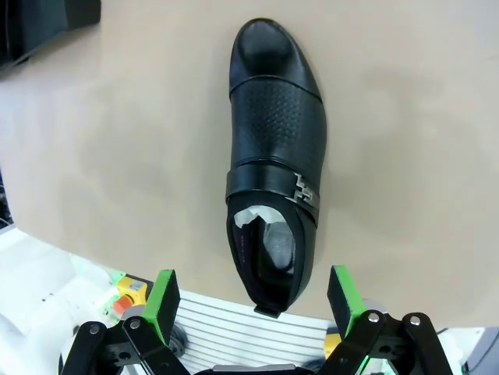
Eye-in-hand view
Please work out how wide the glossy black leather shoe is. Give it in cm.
That'd be about 8.1 cm.
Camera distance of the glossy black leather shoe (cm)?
The glossy black leather shoe sits about 23.0 cm away.
